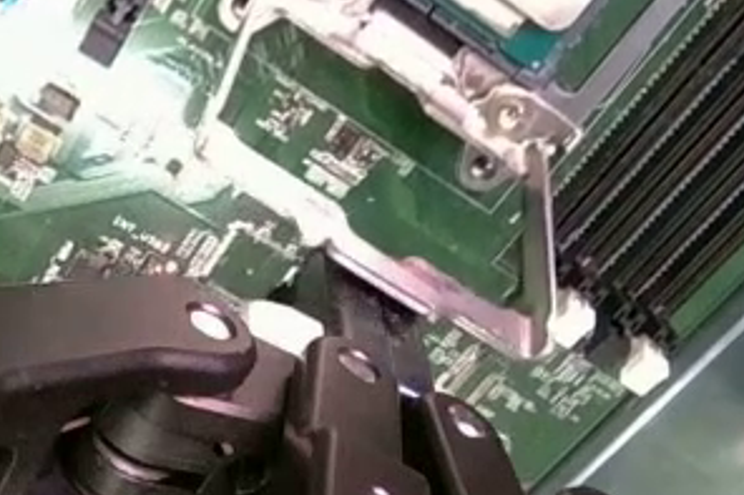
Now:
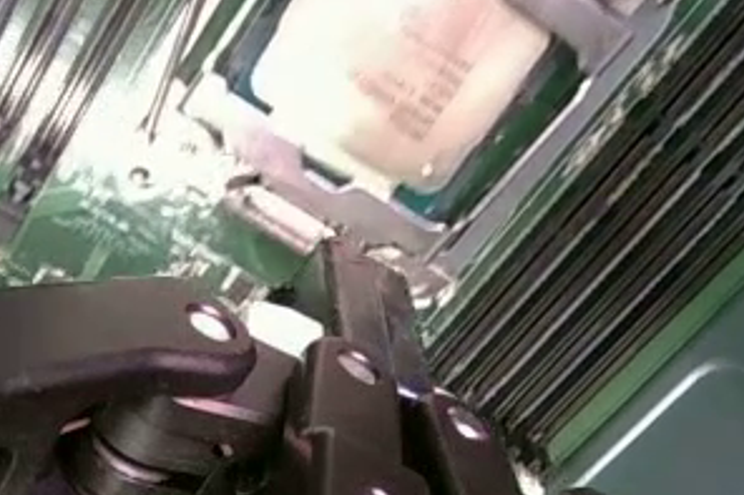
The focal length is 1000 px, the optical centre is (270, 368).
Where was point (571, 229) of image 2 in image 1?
[712, 66]
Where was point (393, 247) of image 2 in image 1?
[517, 85]
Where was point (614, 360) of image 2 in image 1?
out of view
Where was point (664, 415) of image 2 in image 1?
out of view
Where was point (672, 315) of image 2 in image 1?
out of view
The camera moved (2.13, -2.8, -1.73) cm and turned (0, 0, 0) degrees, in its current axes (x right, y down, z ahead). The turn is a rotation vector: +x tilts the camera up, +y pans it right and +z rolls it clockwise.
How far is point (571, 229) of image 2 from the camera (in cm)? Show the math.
Match in image 1: (712, 66)
Lens distortion: small
Corrected for the turn = (712, 66) rotated by (0, 0, 0) degrees = (712, 66)
Disparity in y = 66 - 229 = -163 px
Pixels from centre = 66 - 368 = -302 px
Depth = (focal length * move down - pixels from centre * move ahead) / disparity = (1000 * (-2.8) - (-302) * (-1.73)) / (-163) = (-2800 - 522.46) / (-163) = -3322.46 / (-163) = 20.4 cm
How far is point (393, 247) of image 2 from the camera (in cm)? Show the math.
Match in image 1: (517, 85)
Lens distortion: small
Corrected for the turn = (517, 85) rotated by (0, 0, 0) degrees = (517, 85)
Disparity in y = 85 - 247 = -162 px
Pixels from centre = 85 - 368 = -283 px
Depth = (focal length * move down - pixels from centre * move ahead) / disparity = (1000 * (-2.8) - (-283) * (-1.73)) / (-162) = (-2800 - 489.59) / (-162) = -3289.59 / (-162) = 20.3 cm
